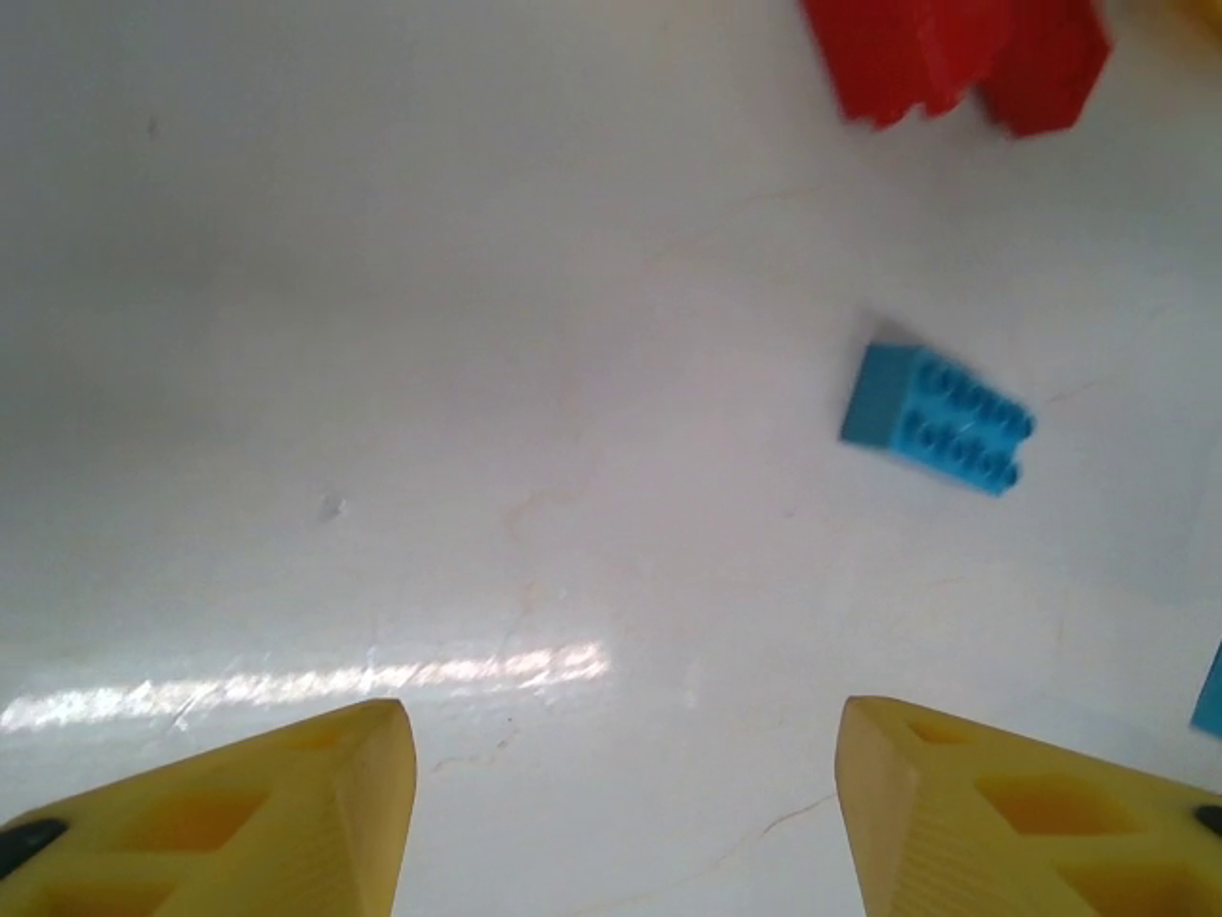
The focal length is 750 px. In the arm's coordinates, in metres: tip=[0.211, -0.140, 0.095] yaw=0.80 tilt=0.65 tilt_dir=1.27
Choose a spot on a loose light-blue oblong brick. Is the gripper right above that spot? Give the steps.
Loose light-blue oblong brick: at (936, 417)
Spot straight below the gripper: (410, 570)
Error right in the image ≈ 0.150 m
Error up in the image ≈ 0.024 m
Image right, in the arm's axes = (cos(yaw), sin(yaw)) = (cos(0.80), sin(0.80)) = (0.697, 0.717)
Image up, in the arm's axes = (-sin(yaw), cos(yaw)) = (-0.717, 0.697)
Move = error right × image right + error up × image up = 0.150 × (0.697, 0.717) + 0.024 × (-0.717, 0.697) = (0.087, 0.124) m
Goal = tip + move = (0.211, -0.140) + (0.087, 0.124) = (0.298, -0.016) m
Distance to move = √(0.087² + 0.124²) = 0.151 m
Lined up (within 0.02 m)? 0.151 ≥ 0.02, so no
